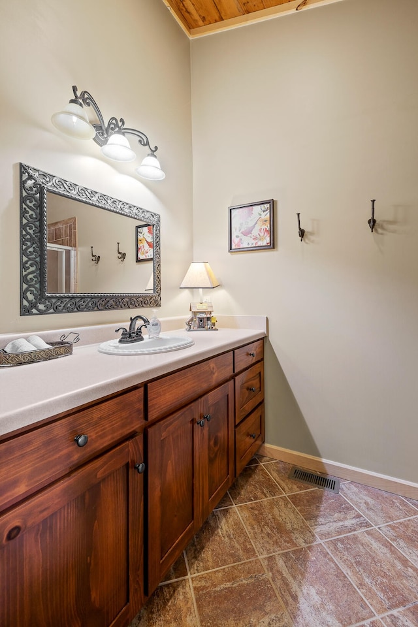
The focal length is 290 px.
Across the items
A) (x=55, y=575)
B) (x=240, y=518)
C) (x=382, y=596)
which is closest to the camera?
(x=55, y=575)

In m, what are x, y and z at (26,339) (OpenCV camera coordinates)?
(-0.71, 0.10, 1.12)

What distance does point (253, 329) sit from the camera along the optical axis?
2016 millimetres

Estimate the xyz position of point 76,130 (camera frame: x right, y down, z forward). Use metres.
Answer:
(-0.58, -0.80, 1.26)

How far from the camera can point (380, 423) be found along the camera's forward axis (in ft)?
5.58

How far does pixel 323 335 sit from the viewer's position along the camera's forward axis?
1837mm

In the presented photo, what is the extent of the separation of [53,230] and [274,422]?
1.77m

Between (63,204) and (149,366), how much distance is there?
88 centimetres

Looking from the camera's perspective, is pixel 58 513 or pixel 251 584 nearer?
pixel 58 513

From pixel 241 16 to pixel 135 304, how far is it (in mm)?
2190

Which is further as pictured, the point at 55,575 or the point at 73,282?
the point at 73,282

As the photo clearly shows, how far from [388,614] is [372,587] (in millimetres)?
101

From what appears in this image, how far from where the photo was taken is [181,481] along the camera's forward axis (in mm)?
1114

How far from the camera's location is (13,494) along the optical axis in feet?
1.91

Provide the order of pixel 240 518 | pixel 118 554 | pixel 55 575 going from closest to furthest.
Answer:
pixel 55 575, pixel 118 554, pixel 240 518

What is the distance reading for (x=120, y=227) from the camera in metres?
1.62

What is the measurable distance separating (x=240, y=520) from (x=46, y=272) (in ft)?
4.96

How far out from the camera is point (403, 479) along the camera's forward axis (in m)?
1.65

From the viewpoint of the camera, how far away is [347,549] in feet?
4.22

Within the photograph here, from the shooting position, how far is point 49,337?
123 centimetres

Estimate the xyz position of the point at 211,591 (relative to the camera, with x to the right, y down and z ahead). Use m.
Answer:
(0.01, 1.06, 1.10)

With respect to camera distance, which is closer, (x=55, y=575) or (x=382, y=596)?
(x=55, y=575)

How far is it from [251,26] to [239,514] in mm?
3129
